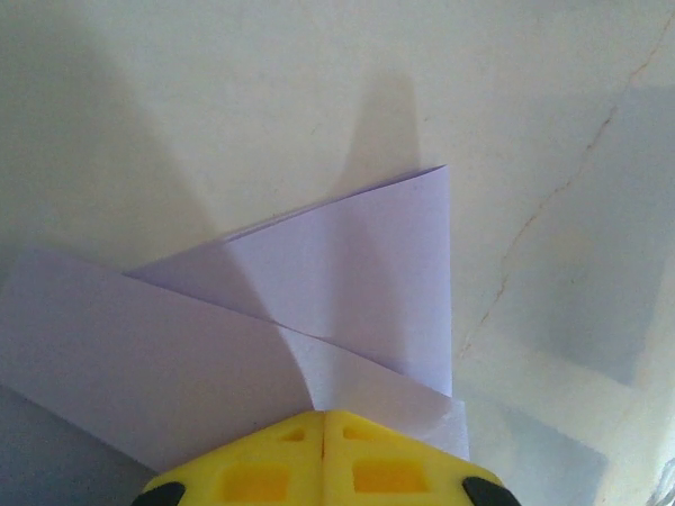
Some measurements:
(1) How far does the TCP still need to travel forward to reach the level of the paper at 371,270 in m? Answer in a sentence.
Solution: The approach depth from the fingertips to the paper at 371,270 is about 0.013 metres.
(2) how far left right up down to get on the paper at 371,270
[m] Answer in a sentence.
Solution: The in-plane displacement between the gripper axis and the paper at 371,270 amounts to 0.010 metres to the right and 0.032 metres up.
